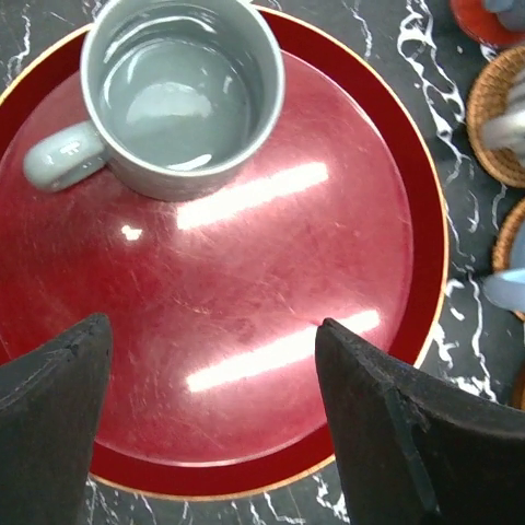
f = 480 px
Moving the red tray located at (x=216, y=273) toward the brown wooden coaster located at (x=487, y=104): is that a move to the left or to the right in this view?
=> right
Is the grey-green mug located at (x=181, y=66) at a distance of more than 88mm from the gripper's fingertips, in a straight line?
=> yes
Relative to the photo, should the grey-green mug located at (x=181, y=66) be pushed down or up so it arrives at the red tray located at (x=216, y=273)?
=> down
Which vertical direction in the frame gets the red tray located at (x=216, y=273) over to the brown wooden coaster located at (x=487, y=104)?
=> up
